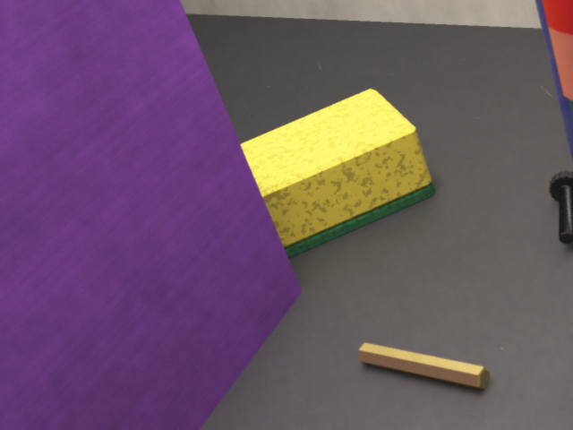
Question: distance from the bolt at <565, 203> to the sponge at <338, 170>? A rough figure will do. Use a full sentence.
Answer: The segment joining the bolt at <565, 203> and the sponge at <338, 170> has a length of 11 cm.

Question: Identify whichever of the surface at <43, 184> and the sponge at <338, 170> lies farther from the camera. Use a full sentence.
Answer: Between the surface at <43, 184> and the sponge at <338, 170>, the object deeper in the scene is the sponge at <338, 170>.

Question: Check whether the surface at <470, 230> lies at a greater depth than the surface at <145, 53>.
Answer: yes

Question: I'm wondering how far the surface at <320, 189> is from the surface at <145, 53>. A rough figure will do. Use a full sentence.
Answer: The distance of the surface at <145, 53> from the surface at <320, 189> is about 13 cm.

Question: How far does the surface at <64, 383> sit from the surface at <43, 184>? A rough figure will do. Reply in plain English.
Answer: Straight-line distance, the surface at <43, 184> to the surface at <64, 383>: 7 cm.

